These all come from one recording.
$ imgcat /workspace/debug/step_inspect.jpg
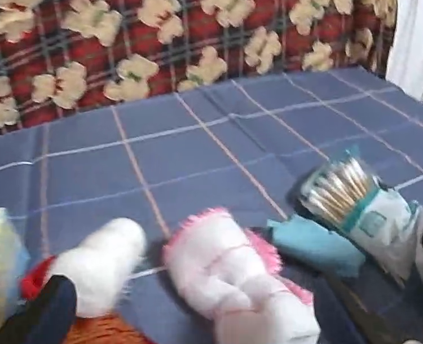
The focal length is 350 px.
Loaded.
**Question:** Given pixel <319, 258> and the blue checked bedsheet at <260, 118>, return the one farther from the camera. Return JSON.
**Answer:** {"answer": "blue checked bedsheet at <260, 118>"}

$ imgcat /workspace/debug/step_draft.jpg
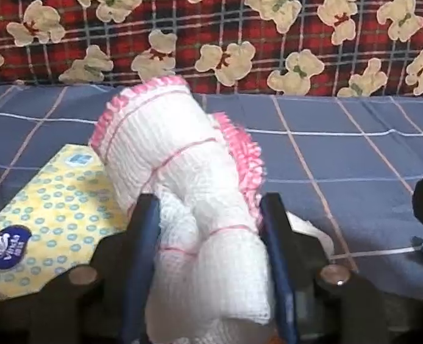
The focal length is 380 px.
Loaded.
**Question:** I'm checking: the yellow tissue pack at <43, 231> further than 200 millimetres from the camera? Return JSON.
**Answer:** {"answer": false}

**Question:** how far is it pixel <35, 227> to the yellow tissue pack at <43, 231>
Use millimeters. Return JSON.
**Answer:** {"answer_mm": 5}

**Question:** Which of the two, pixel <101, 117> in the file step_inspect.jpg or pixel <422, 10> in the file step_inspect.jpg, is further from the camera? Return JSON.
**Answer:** {"answer": "pixel <422, 10> in the file step_inspect.jpg"}

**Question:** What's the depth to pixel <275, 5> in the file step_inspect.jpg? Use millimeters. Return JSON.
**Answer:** {"answer_mm": 463}

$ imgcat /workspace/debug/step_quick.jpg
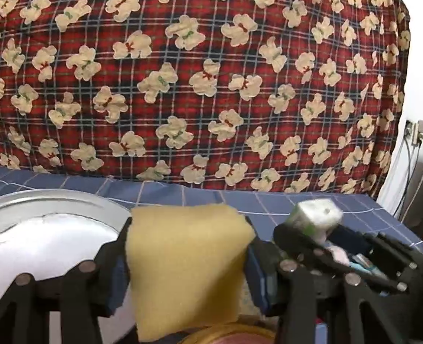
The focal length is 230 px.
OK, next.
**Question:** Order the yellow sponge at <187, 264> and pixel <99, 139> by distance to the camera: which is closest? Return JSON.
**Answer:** {"answer": "yellow sponge at <187, 264>"}

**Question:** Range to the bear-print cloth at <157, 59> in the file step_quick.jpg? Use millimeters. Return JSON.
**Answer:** {"answer_mm": 386}

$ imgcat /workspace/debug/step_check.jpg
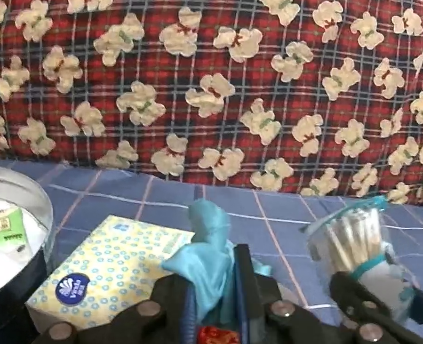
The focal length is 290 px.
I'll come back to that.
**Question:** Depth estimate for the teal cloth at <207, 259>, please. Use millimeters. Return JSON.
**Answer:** {"answer_mm": 102}

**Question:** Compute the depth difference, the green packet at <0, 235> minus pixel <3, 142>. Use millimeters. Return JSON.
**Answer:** {"answer_mm": -228}

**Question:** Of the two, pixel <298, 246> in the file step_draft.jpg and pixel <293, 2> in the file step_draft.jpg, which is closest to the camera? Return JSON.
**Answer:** {"answer": "pixel <298, 246> in the file step_draft.jpg"}

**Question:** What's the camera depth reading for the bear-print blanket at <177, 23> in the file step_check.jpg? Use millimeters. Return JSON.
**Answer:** {"answer_mm": 391}

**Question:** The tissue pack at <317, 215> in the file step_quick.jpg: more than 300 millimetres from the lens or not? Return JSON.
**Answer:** {"answer": false}

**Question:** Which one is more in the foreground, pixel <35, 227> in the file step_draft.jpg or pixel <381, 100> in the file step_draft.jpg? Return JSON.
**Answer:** {"answer": "pixel <35, 227> in the file step_draft.jpg"}

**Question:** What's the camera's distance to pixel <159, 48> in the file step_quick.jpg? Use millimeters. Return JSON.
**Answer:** {"answer_mm": 378}

